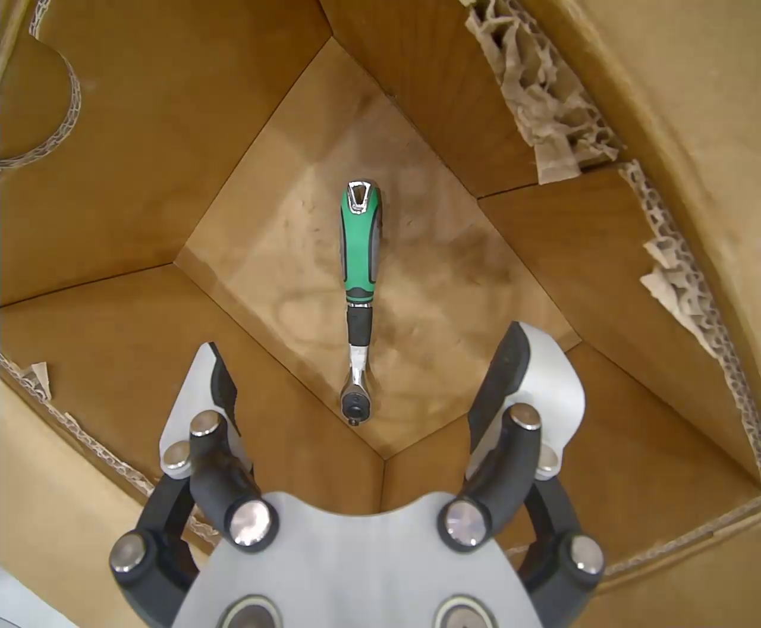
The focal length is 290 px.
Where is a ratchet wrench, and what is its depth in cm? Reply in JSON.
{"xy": [359, 256], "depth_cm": 20.7}
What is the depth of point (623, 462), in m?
0.145
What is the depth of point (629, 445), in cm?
14.9
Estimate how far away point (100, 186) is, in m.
0.138
